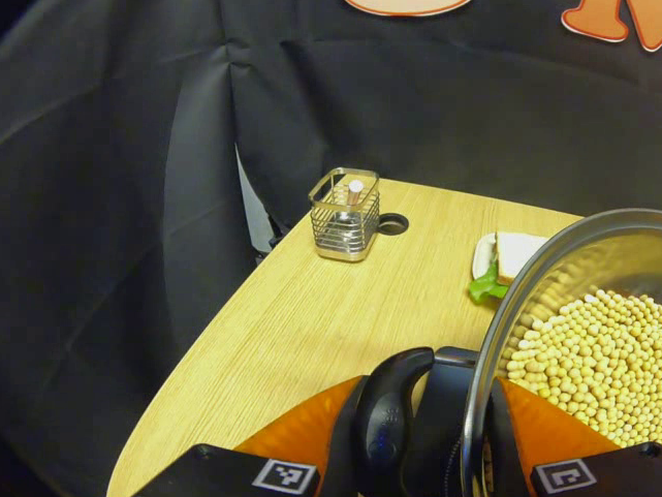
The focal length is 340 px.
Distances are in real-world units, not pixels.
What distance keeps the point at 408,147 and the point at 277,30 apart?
16.01 inches

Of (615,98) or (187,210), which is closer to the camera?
(615,98)

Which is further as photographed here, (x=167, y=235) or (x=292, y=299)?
(x=167, y=235)

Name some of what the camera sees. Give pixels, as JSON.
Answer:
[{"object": "wire-mesh holder", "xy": [346, 213]}]

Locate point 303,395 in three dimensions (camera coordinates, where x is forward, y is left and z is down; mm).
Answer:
(301, 37, 165)

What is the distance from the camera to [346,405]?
0.116 m

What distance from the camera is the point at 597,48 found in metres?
0.293

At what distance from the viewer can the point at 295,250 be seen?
18.87 inches

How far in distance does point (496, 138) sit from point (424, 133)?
0.141 meters

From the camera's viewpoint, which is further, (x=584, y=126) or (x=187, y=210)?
(x=187, y=210)

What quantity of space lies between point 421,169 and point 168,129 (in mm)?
518

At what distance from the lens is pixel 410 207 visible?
1.770ft

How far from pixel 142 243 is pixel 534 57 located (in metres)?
0.769

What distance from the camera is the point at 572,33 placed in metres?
0.303

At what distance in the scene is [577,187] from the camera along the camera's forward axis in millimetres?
480

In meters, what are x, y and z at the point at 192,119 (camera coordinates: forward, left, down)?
(0.545, 0.282, -0.266)

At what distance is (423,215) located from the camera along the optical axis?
516 millimetres

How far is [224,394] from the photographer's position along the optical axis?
308 millimetres
